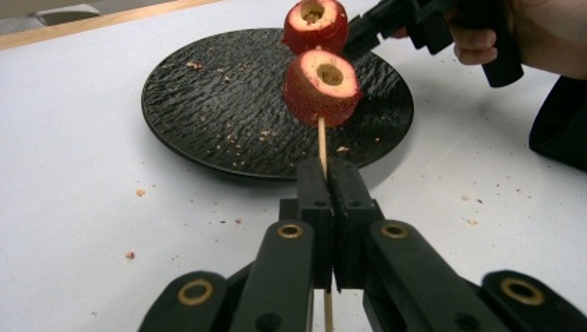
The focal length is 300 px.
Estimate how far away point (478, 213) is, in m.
0.188
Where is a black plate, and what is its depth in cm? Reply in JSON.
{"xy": [219, 118], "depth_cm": 22.3}
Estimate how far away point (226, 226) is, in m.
0.173
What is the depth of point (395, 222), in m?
0.072
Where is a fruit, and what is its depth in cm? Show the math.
Location: (323, 93)
Edges: (284, 88), (359, 88)
Span in the image = 359 − 284 = 75 px
True span ≈ 2.5 cm
Distance = focal length × true span / span in the image = 300 × 2.5 / 75 = 10.0 cm
